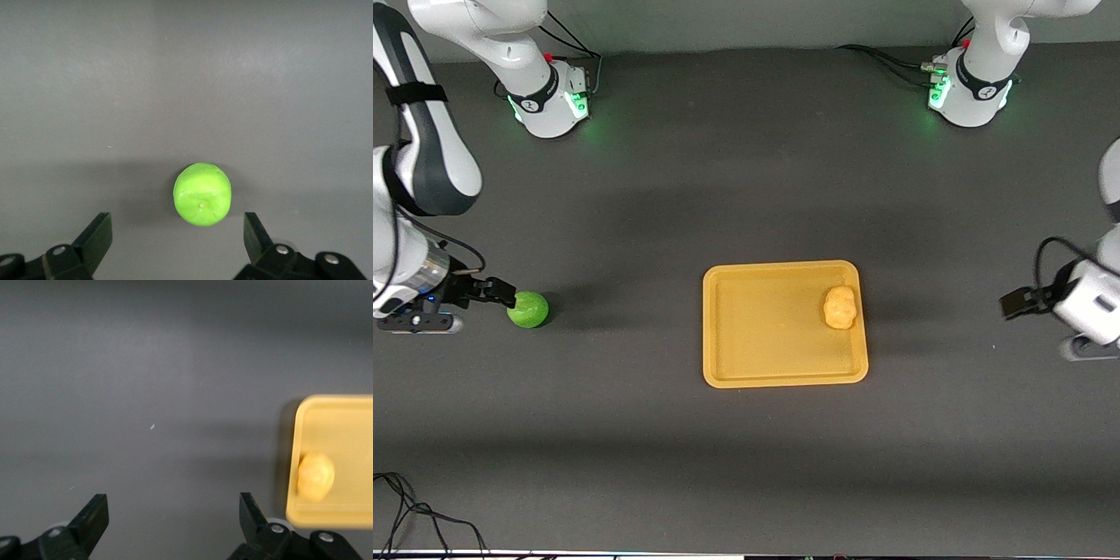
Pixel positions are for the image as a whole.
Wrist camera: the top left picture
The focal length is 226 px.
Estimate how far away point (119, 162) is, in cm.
33.4
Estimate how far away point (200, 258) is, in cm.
35.0
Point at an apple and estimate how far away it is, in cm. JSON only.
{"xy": [201, 194], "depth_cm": 26.3}
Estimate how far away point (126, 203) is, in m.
0.343
